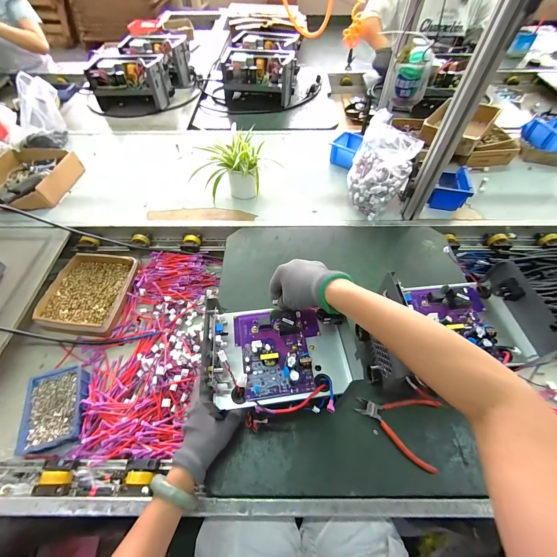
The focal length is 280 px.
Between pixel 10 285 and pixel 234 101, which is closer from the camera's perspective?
pixel 10 285

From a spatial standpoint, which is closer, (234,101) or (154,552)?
(154,552)

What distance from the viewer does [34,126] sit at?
1.001 m

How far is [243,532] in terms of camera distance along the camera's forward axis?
48.1 centimetres

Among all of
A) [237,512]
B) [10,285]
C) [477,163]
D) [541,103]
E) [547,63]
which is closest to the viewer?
[237,512]

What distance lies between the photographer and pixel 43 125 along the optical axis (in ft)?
3.322

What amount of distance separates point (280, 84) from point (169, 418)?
1.278m

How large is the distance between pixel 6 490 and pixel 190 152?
3.248 ft

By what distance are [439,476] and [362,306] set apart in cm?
37.7

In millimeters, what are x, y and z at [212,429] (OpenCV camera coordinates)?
(-100, 228, 418)

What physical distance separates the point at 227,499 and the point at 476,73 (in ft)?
2.796

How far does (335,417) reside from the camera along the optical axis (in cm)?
48.8

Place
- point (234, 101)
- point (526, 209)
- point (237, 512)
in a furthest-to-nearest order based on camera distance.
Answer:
point (234, 101)
point (526, 209)
point (237, 512)

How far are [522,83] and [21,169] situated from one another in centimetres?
227.3

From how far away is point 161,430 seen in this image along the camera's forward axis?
21.09 inches

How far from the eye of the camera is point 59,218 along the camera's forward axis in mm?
816

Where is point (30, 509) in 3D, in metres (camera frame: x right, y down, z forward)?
(-0.384, 0.358, 0.426)

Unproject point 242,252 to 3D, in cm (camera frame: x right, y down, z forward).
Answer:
(-9.4, -6.7, 71.3)

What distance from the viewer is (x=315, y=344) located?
1.446 ft

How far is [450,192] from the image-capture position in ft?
2.548

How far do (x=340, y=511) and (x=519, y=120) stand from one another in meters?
1.726

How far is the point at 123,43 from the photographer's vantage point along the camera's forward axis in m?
1.255

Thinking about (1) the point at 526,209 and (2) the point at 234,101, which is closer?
(1) the point at 526,209
